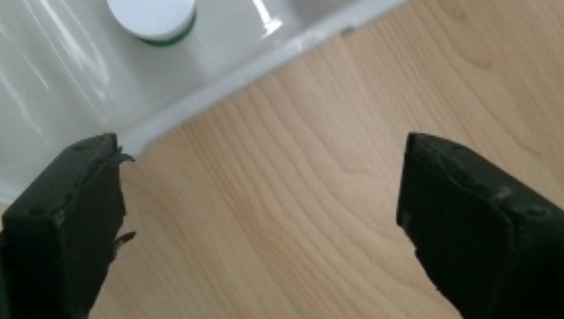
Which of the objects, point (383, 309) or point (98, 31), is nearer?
point (98, 31)

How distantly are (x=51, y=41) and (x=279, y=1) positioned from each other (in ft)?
0.432

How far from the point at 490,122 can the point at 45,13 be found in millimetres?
270

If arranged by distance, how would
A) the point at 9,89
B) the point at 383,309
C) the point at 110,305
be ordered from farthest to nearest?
the point at 383,309
the point at 110,305
the point at 9,89

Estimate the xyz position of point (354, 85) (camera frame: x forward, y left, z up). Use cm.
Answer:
(26.6, -4.2, 4.4)

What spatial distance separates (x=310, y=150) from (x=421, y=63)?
0.084m

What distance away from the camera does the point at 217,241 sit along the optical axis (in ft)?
0.877

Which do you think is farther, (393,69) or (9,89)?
(393,69)

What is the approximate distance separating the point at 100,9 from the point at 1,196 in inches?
5.84

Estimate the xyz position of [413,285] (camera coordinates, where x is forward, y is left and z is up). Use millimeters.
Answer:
(293, -81, -79)

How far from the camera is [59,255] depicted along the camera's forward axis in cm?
6.5

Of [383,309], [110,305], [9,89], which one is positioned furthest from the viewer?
[383,309]

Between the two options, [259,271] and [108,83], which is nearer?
[108,83]

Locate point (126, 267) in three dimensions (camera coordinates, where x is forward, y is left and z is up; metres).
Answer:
(0.260, 0.095, -0.066)

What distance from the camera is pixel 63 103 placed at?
9.31 inches

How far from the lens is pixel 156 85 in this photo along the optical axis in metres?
0.244

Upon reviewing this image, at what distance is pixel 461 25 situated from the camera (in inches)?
10.69

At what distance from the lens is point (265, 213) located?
26.9 cm

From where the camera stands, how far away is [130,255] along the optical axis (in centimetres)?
26.0

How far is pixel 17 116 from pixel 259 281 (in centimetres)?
17.3

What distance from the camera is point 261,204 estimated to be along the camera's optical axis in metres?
0.268

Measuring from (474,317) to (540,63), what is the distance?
0.252 m

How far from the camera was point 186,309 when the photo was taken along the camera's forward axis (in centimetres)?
27.1
